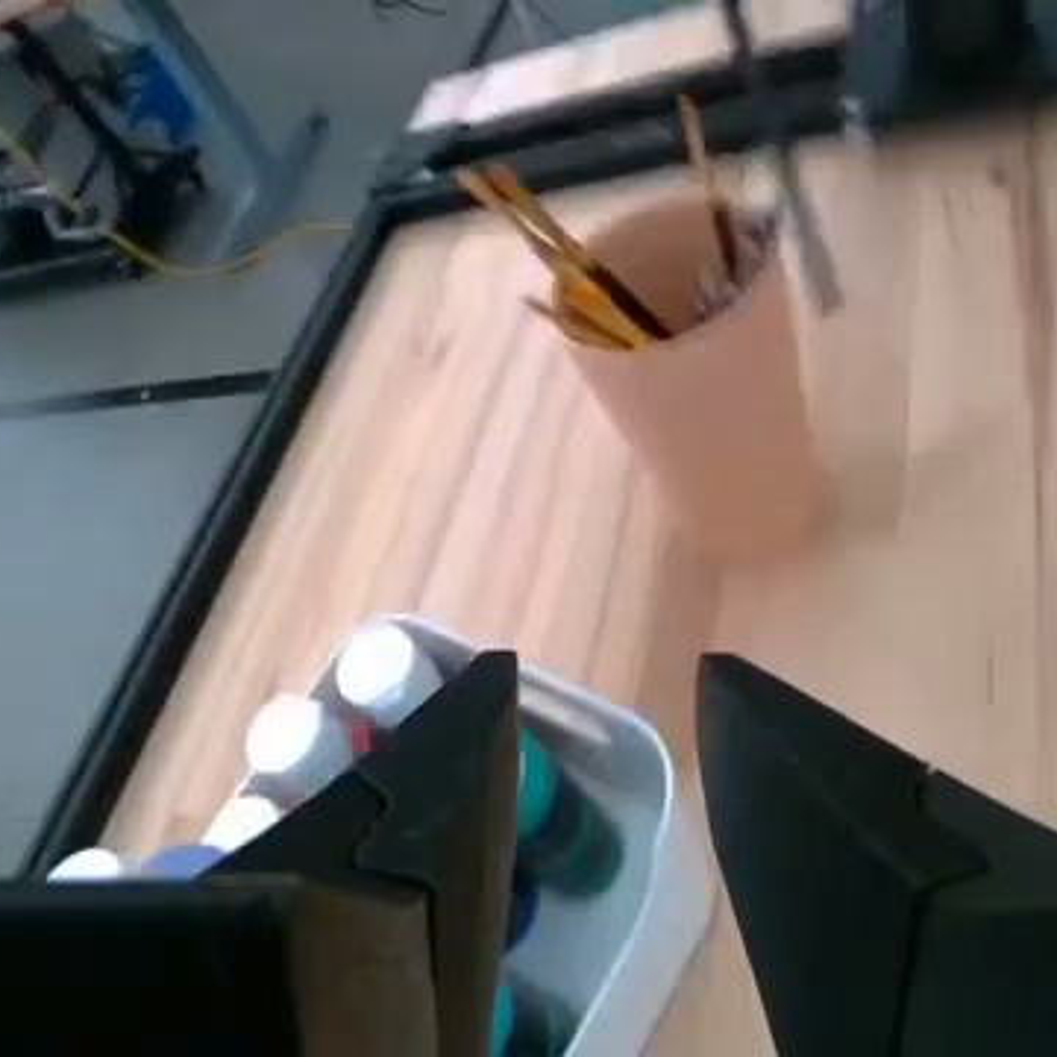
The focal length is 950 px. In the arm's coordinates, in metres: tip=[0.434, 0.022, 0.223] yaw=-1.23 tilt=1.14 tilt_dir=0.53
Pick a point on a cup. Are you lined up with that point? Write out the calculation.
Cup: at (697, 394)
Going straight down, the gripper lands: below the picture
Error right in the picture ≈ 0.004 m
Error up in the picture ≈ 0.181 m
Picture right, in the arm's axes = (cos(yaw), sin(yaw)) = (cos(-1.23), sin(-1.23)) = (0.334, -0.942)
Picture up, in the arm's axes = (-sin(yaw), cos(yaw)) = (0.942, 0.334)
Move = error right × picture right + error up × picture up = 0.004 × (0.334, -0.942) + 0.181 × (0.942, 0.334) = (0.172, 0.057) m
Goal = tip + move = (0.434, 0.022) + (0.172, 0.057) = (0.606, 0.079) m
Distance to move = √(0.172² + 0.057²) = 0.181 m
Lined up (within 0.02 m)? 0.181 ≥ 0.02, so no
